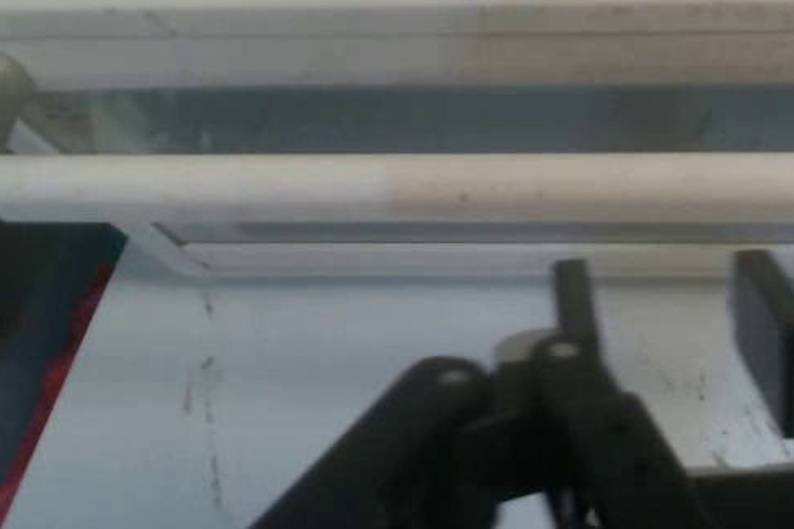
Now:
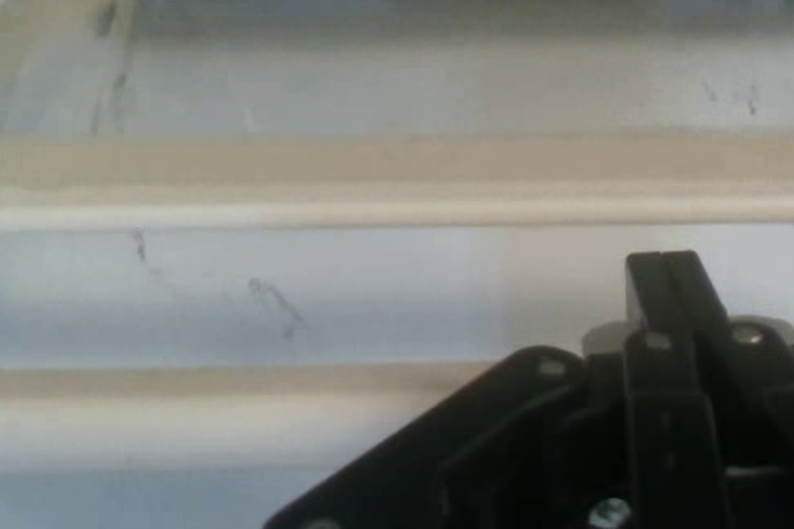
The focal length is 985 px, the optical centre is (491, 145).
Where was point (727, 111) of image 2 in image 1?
[679, 398]
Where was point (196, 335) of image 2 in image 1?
out of view
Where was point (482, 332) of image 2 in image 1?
out of view
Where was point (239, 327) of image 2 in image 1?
out of view
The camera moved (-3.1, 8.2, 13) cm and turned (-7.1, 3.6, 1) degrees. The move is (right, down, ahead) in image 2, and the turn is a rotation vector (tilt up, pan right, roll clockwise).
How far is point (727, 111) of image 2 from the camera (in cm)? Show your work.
Match in image 1: (679, 398)
Lens distortion: small
Without the rotation = (679, 398) rotated by (7.1, -3.6, -1) degrees = (615, 267)
Shift in y = 267 - 111 = 156 px
Pixels from centre = 267 - 145 = 122 px
Depth = (focal length * move down - pixels from centre * move ahead) / shift = (985 * 8.2 - 122 * 13) / 156 = (8077 - 1586) / 156 = 6491 / 156 = 41.6 cm
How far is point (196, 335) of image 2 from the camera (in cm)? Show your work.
Match in image 1: out of view, so can't triangulate
Estimated depth ≈ 38.8 cm
